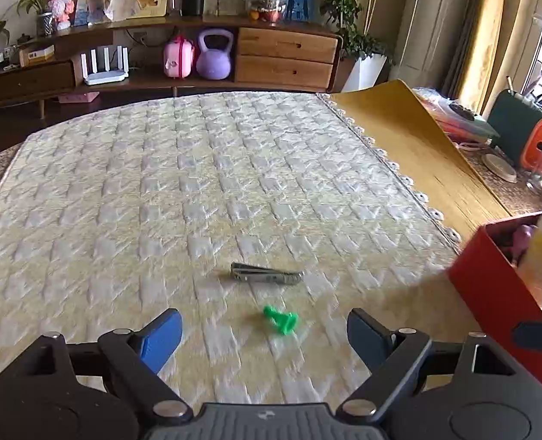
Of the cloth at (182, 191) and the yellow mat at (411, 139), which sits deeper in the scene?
the yellow mat
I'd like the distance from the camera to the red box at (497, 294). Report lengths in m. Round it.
0.22 metres
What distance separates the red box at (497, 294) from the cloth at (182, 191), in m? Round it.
0.32 metres
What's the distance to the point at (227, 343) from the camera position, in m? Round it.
0.21 metres
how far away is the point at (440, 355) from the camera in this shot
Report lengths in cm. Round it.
8 centimetres
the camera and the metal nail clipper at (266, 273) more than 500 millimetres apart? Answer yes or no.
no
